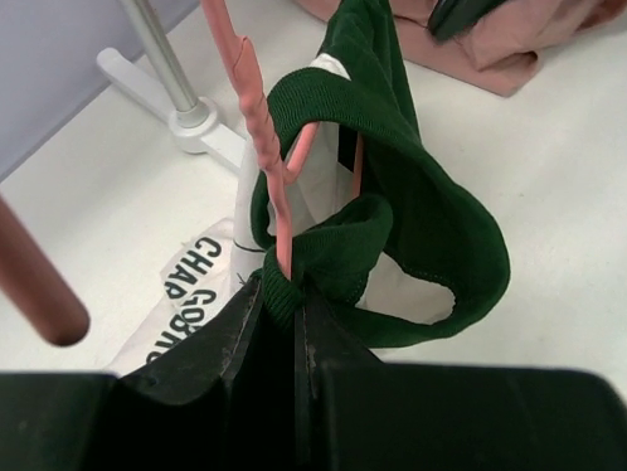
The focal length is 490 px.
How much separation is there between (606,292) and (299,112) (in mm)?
342

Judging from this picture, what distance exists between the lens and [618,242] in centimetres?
39.9

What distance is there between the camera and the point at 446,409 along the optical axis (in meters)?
0.03

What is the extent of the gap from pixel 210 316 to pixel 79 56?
0.38 meters

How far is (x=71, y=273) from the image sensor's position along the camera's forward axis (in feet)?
1.59

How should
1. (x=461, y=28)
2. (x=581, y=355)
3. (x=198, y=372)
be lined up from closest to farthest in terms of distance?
1. (x=198, y=372)
2. (x=461, y=28)
3. (x=581, y=355)

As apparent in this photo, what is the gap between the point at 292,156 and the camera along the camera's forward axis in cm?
13.6

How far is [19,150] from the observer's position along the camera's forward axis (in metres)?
0.58

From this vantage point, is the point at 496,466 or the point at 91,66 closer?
the point at 496,466

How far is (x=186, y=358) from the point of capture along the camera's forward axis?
0.09 m

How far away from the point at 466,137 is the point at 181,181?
0.29 meters

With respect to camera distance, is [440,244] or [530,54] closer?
[440,244]

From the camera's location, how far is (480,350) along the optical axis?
0.38m

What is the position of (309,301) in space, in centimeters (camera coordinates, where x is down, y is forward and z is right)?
(1.6, 12.2, -0.1)

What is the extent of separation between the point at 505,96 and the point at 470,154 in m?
0.08

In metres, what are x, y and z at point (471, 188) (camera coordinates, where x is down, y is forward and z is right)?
(-0.042, 0.446, 0.142)

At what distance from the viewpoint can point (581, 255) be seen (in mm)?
400

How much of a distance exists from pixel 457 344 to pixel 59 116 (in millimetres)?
531

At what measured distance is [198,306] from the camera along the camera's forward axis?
440mm

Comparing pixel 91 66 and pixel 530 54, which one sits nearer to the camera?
pixel 530 54

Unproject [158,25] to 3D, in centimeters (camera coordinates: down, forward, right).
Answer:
(-18.1, 41.7, -13.4)

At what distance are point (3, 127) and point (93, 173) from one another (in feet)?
0.43

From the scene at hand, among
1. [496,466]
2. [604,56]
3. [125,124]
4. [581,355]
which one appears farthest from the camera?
[125,124]
